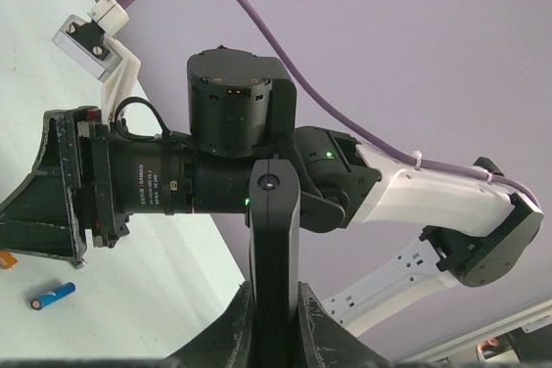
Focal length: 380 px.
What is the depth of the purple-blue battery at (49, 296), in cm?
32.3
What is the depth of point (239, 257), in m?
0.86
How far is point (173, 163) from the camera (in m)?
0.27
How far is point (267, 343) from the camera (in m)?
0.11
